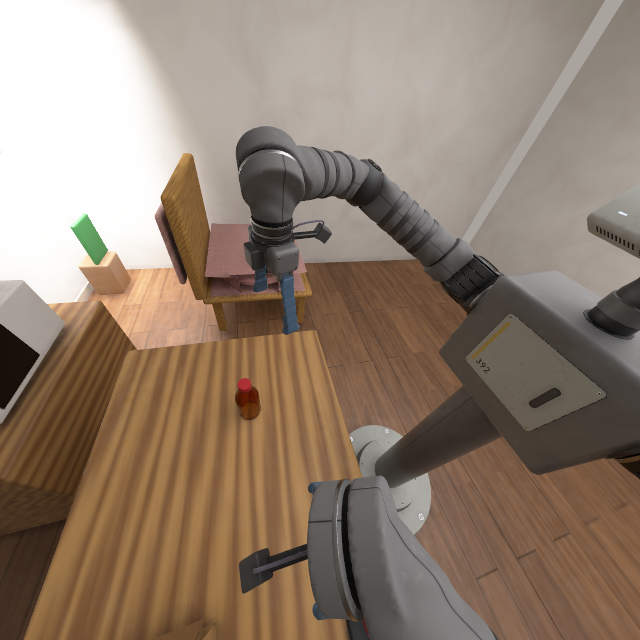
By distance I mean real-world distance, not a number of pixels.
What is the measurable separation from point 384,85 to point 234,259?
175.9cm

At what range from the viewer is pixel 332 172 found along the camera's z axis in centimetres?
38.6

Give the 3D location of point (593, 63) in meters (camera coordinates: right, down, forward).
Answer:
(2.453, -2.301, 2.075)

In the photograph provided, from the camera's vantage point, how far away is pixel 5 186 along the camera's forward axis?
139.3 cm

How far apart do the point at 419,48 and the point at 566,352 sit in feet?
7.92

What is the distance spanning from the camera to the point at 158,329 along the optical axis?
6.045 ft

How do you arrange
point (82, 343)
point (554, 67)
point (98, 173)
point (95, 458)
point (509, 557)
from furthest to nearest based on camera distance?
point (554, 67), point (98, 173), point (509, 557), point (82, 343), point (95, 458)

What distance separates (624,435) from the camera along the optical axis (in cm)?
33.5

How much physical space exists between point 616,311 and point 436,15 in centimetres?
241.9

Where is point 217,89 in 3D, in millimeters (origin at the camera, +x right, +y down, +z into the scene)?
(-697, -1566, 1572)

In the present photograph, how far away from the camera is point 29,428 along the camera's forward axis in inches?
29.07

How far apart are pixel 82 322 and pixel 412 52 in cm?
269.1

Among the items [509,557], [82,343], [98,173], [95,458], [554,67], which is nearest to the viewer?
[95,458]

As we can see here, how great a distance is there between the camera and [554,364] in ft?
1.32

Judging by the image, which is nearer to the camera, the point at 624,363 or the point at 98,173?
the point at 624,363

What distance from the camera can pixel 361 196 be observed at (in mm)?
540

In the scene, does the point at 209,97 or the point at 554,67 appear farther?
the point at 554,67

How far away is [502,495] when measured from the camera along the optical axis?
1341mm

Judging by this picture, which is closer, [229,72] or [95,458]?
[95,458]

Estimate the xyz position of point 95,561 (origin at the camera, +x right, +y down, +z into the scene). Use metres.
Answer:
(-0.468, 0.503, 0.482)

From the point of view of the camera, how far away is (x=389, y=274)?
281.5 centimetres

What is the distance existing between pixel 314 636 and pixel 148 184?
2587 mm

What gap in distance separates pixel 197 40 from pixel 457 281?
83.01 inches
